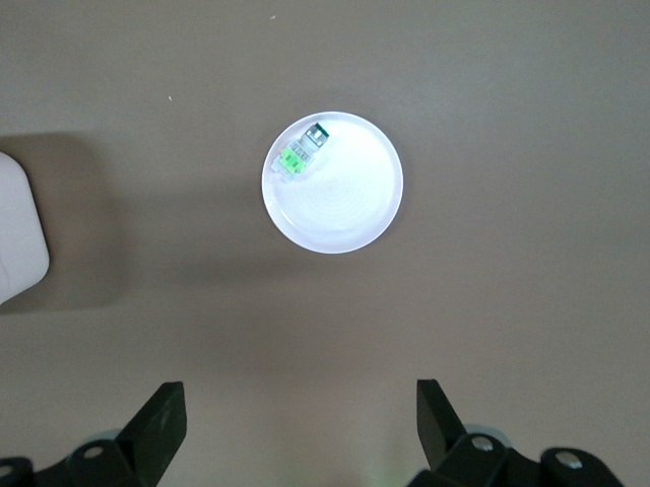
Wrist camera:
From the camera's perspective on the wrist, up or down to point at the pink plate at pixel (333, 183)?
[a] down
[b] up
b
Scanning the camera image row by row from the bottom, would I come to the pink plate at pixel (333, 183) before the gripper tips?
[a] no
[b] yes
a
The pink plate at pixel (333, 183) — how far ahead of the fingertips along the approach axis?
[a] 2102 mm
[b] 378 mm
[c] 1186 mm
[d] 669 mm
b
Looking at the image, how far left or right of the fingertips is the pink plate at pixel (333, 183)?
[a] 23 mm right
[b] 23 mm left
a
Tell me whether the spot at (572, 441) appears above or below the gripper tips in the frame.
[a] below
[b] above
a
